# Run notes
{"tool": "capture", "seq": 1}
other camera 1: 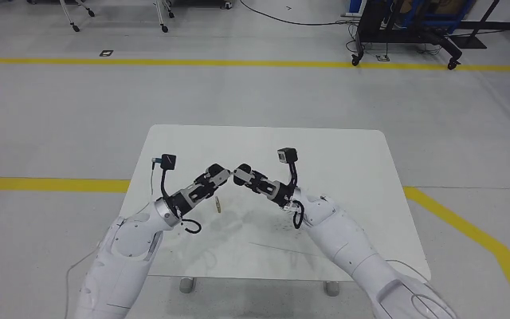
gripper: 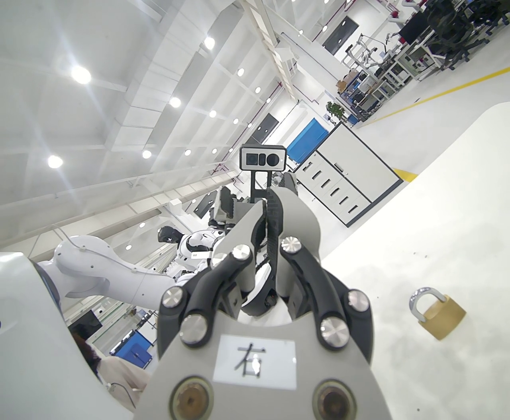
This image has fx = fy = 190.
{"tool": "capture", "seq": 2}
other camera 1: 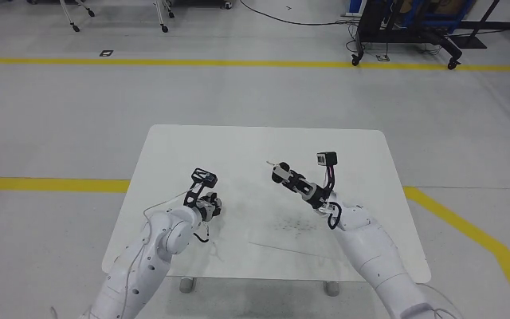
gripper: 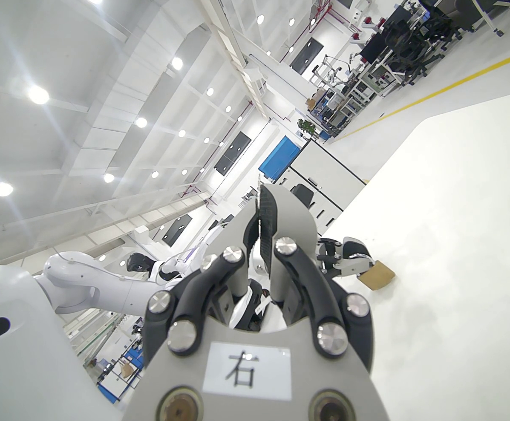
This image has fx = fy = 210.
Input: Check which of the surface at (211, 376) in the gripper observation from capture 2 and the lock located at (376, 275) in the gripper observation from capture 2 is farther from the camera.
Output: The lock located at (376, 275) in the gripper observation from capture 2.
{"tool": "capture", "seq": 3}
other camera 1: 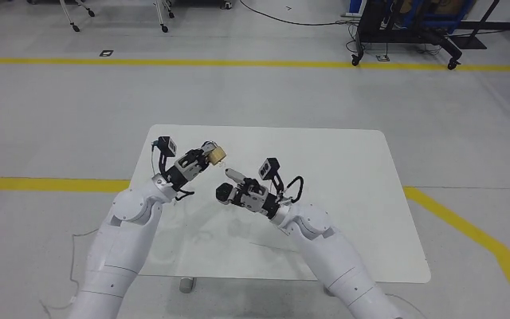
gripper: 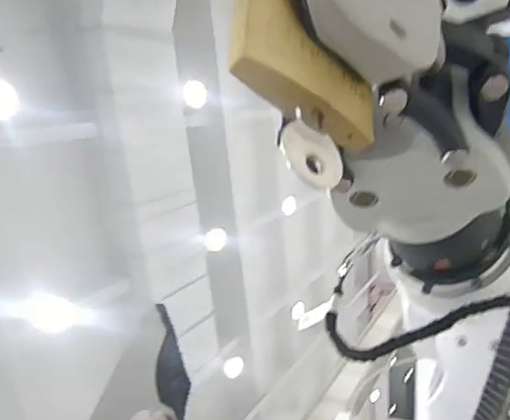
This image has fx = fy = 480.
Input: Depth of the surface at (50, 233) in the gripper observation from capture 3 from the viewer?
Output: 164.8 in.
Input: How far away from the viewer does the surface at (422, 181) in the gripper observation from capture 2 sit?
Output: 15.6 in.
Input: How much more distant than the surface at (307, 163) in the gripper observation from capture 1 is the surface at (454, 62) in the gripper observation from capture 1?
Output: 40.3 in.
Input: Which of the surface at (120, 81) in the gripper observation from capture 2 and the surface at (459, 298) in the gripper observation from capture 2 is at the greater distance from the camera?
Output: The surface at (120, 81) in the gripper observation from capture 2.
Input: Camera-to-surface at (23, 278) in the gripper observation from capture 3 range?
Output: 154.8 in.
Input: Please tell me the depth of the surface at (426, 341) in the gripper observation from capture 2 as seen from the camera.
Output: 8.8 in.
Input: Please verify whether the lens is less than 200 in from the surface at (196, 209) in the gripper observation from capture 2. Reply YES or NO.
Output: NO.
